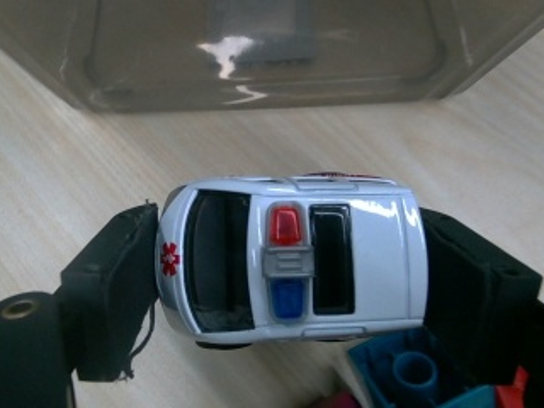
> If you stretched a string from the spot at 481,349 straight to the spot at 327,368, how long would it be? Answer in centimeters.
7.9 centimeters
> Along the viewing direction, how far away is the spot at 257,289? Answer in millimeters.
75 millimeters
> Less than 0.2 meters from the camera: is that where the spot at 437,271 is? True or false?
true
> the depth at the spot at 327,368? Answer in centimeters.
14.1 centimeters
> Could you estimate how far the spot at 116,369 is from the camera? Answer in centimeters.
6.8 centimeters
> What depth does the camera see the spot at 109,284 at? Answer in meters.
0.064 meters
